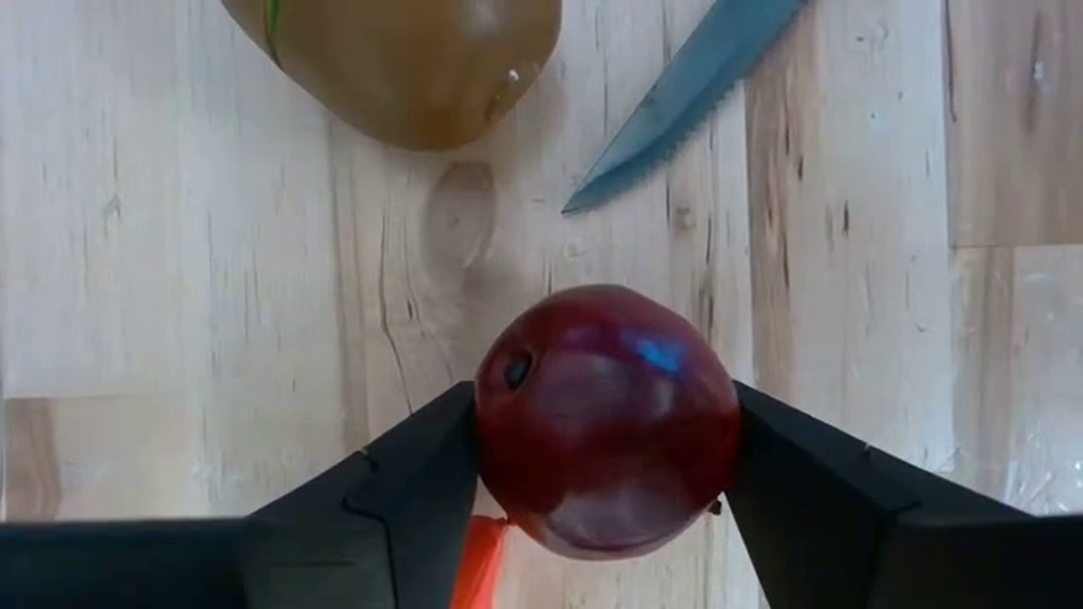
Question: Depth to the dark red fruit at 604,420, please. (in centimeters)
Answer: 8.5 cm

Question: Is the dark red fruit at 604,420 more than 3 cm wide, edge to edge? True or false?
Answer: true

